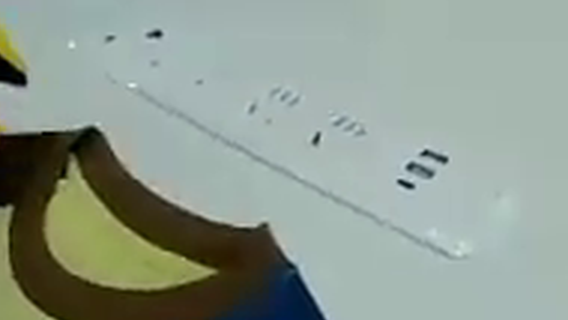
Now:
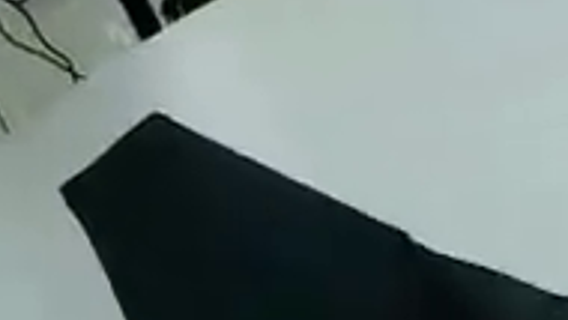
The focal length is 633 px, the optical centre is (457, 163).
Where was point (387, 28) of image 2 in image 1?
out of view
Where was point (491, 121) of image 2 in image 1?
out of view
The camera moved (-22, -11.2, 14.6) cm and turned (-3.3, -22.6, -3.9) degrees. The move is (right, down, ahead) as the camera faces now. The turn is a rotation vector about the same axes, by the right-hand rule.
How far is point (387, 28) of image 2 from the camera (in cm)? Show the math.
In image 1: out of view, so can't triangulate
Depth by eye ≈ 41.7 cm
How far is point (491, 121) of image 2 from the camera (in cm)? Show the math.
In image 1: out of view, so can't triangulate
Depth by eye ≈ 32.2 cm
